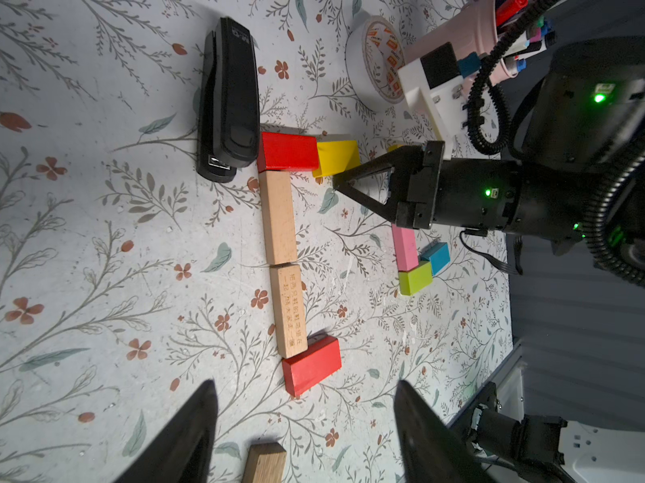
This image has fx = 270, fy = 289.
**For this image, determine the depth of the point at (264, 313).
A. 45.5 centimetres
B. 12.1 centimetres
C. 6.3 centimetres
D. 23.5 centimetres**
D.

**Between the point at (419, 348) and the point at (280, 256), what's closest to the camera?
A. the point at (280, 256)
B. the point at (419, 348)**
A.

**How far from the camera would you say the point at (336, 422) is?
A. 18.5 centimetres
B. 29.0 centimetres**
B.

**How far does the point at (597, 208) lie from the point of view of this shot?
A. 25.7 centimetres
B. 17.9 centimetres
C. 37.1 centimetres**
B.

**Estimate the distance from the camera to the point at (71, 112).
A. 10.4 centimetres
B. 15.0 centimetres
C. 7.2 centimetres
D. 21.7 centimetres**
B.

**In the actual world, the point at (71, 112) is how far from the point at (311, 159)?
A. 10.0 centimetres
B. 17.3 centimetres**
B.

